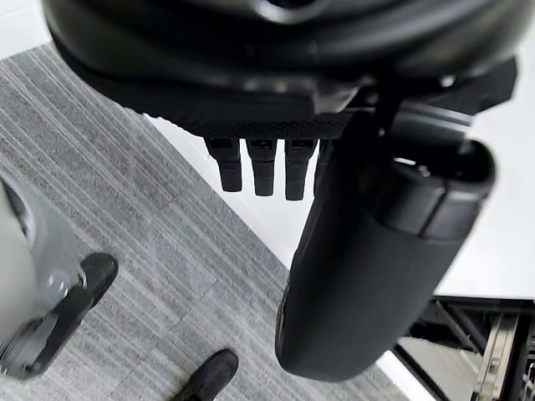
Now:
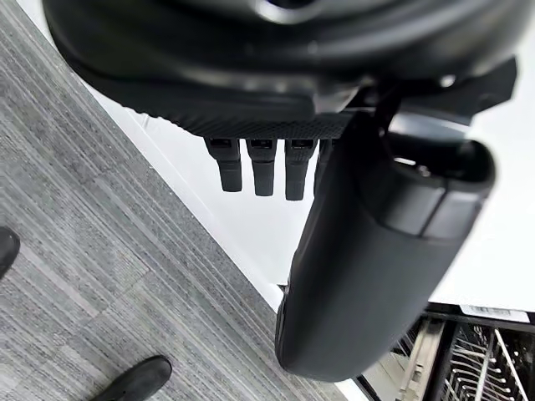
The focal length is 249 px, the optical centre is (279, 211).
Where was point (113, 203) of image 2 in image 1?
[184, 223]
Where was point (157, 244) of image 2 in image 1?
[222, 256]
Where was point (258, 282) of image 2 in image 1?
hidden
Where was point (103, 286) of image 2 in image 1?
[182, 296]
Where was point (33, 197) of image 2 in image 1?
[122, 224]
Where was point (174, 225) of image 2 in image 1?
[234, 239]
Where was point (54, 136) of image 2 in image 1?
[135, 171]
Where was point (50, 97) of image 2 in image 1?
[129, 139]
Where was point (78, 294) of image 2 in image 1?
[162, 303]
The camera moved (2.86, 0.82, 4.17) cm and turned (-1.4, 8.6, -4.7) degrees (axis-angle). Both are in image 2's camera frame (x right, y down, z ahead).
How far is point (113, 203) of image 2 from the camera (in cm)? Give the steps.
Same point in image 1: (184, 223)
Lens distortion: small
Without the rotation = (184, 223) rotated by (1.4, -8.6, 4.7) degrees = (138, 208)
Disparity in x = 138 - 113 = 25 px
Pixels from centre = 138 - 279 = -141 px
Depth = (focal length * move right - pixels from centre * move ahead) / disparity = (249 * 2.86 - (-141) * 4.17) / 25 = (712.14 - (-587.97)) / 25 = 1300.11 / 25 = 52.0 cm
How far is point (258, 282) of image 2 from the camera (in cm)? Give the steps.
Same point in image 1: hidden, so can't triangulate
Depth: about 65.4 cm
